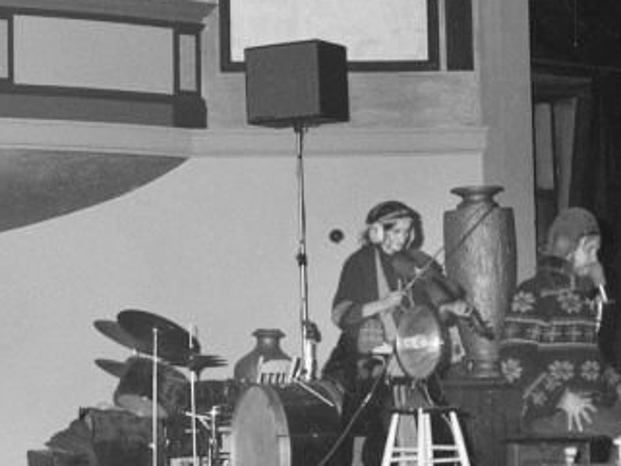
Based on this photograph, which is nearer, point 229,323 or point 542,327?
point 542,327

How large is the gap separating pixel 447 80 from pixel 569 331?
13.7 feet

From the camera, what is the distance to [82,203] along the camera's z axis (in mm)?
10722

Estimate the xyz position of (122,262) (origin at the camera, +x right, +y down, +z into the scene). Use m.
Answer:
(-1.20, 0.19, 10.85)

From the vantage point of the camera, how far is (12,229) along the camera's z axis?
10789 millimetres

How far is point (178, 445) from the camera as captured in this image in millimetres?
9167

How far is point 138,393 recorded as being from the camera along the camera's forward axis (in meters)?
9.23

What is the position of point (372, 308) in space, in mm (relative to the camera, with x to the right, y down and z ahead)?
(298, 363, 8191)

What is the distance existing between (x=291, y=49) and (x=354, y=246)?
1.76m

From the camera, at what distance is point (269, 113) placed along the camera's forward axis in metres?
9.87

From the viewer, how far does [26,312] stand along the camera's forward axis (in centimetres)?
1080

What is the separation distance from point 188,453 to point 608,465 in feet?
12.6

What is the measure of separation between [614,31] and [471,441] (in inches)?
256

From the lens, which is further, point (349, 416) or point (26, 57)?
point (26, 57)

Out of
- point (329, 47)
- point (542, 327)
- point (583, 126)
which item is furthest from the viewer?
point (583, 126)

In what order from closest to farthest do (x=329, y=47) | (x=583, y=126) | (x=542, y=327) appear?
(x=542, y=327), (x=329, y=47), (x=583, y=126)

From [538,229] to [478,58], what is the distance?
13.4 feet

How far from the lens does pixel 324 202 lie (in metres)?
11.0

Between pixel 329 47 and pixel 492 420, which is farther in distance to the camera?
pixel 329 47

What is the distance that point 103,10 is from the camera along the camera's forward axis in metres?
10.1

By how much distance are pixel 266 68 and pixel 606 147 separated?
4.72m

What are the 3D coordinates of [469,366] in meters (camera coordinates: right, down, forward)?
(0.79, 0.66, 8.44)

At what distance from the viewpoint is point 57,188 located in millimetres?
10424
